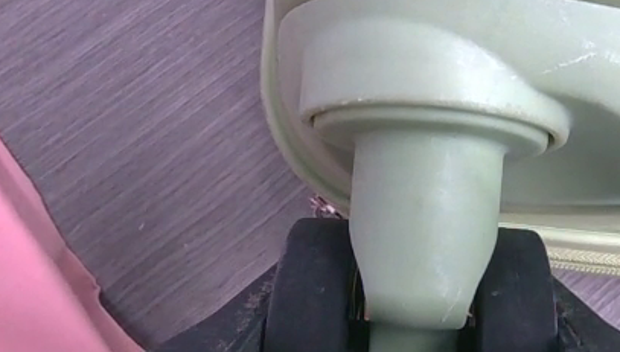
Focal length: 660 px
I'd like to know which is nearer the camera: the surface at (x=570, y=194) or the surface at (x=390, y=308). Answer in JSON.
=> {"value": "surface at (x=390, y=308)"}
Which is farther from the spot the photo was taken from, the surface at (x=101, y=104) or the surface at (x=302, y=275)? Answer in JSON.
=> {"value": "surface at (x=101, y=104)"}
camera to the surface at (x=334, y=5) distance pls
Report lengths in m. A rough figure will do. Answer in JSON.
=> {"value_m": 0.10}
